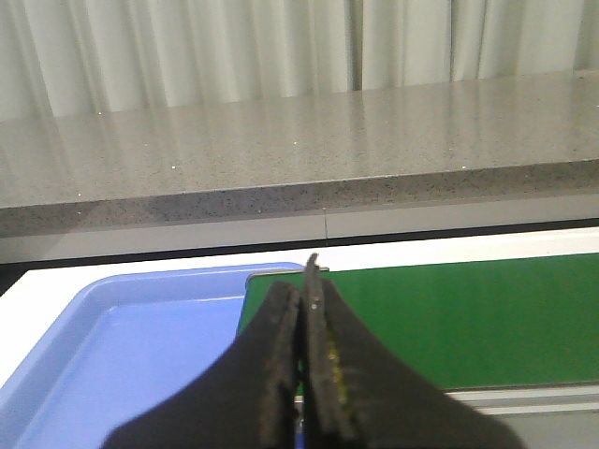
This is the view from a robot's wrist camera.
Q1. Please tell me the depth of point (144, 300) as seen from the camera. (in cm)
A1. 52 centimetres.

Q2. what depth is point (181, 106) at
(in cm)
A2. 116 centimetres.

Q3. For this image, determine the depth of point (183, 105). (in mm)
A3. 1156 millimetres.

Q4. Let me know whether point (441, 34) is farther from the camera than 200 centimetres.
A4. No.

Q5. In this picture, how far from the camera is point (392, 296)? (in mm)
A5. 391 millimetres.

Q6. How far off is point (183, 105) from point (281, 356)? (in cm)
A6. 115 centimetres.

